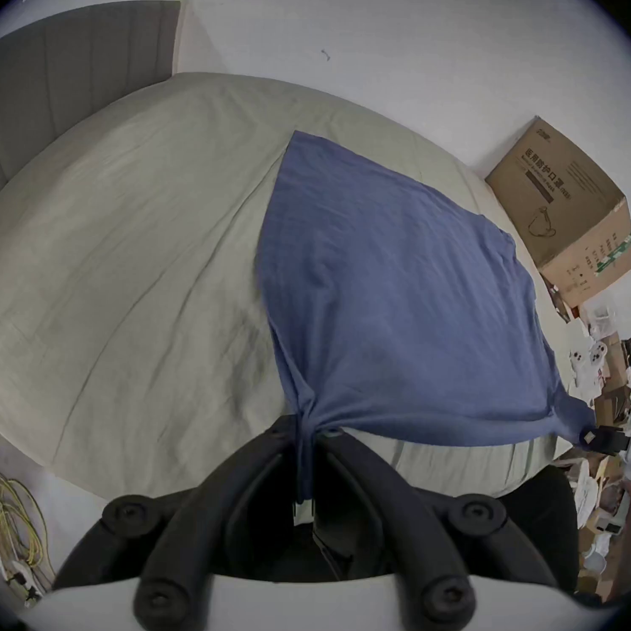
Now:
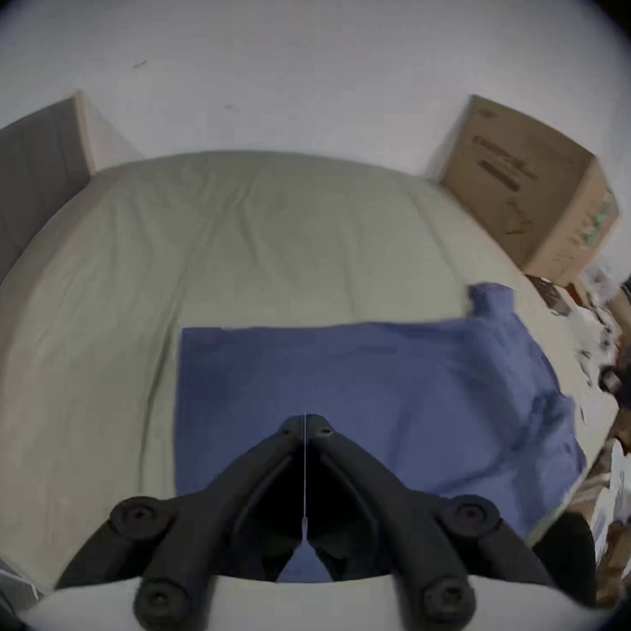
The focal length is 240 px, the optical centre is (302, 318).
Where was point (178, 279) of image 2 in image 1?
[278, 144]
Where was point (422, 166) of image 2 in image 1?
[474, 159]
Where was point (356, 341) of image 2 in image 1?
[414, 227]
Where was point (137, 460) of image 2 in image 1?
[220, 237]
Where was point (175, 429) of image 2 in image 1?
[268, 223]
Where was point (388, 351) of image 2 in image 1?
[435, 244]
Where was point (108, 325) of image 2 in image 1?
[208, 153]
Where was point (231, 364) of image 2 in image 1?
[322, 200]
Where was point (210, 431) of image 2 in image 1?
[301, 232]
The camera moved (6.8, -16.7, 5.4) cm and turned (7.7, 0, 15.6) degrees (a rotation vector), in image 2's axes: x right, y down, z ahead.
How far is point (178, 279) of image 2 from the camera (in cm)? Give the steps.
In image 1: (278, 144)
Lens distortion: too large to triangulate
Depth ≈ 31.9 cm
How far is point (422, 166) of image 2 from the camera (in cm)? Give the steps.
In image 1: (474, 159)
Lens distortion: too large to triangulate
Depth ≈ 83.6 cm
